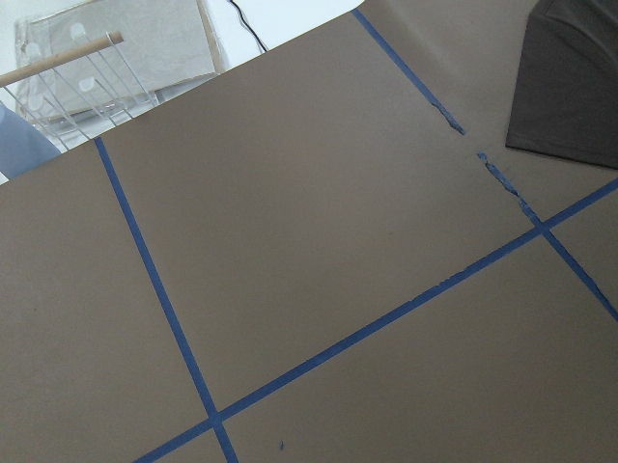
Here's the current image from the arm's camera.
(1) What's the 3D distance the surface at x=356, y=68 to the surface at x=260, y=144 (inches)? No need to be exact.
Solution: 7
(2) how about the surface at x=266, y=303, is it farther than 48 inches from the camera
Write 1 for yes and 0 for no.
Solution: 0
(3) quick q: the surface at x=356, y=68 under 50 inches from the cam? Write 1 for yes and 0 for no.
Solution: 1
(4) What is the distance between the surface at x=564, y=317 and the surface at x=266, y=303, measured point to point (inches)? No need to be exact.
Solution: 12
